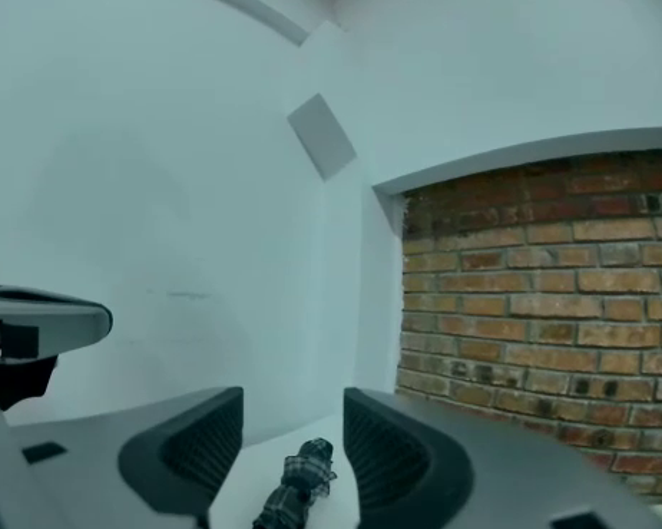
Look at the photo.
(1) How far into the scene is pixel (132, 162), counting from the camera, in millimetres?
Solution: It's about 300 mm away.
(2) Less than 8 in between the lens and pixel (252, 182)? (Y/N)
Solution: N
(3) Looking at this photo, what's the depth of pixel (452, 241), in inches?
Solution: It's 24.0 in away.
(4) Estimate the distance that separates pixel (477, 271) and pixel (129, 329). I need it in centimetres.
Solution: approx 81.8 cm
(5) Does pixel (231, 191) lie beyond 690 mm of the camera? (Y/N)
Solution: N
